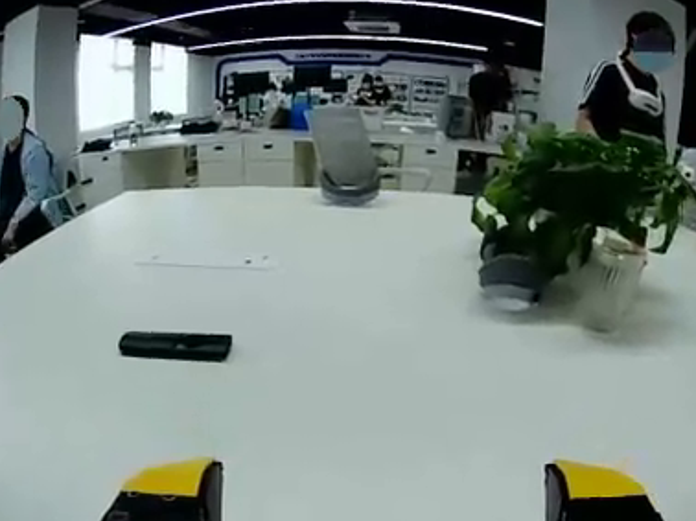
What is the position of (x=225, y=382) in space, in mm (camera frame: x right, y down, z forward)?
(-133, 127, 388)

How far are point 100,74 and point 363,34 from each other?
3626mm

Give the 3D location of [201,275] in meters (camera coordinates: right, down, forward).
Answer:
(-0.247, 0.021, 0.623)

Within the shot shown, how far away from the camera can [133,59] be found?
4.390 m

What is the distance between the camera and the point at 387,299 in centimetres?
56.2

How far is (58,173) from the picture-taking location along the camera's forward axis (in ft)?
5.931

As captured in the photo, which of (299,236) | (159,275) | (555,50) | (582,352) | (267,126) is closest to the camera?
(582,352)

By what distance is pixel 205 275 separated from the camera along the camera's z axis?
2.045ft

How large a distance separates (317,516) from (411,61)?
5.496 metres

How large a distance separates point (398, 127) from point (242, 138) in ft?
4.069

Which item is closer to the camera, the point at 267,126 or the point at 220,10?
the point at 267,126

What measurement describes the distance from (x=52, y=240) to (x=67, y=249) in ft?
0.452

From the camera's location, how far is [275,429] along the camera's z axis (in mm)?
330

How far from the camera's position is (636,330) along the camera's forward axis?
47.8 centimetres

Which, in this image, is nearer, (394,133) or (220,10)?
(394,133)

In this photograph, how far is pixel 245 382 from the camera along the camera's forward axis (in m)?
0.389

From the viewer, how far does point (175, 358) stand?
42.0 centimetres

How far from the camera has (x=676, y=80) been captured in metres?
1.735

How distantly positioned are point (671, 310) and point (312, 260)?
2.235 ft

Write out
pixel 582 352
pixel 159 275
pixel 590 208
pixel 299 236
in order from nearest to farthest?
pixel 582 352 < pixel 590 208 < pixel 159 275 < pixel 299 236

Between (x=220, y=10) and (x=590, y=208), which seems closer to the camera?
(x=590, y=208)

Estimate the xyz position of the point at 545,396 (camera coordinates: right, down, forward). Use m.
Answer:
(0.213, 0.146, 0.363)

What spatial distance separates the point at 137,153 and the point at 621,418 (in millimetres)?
3557
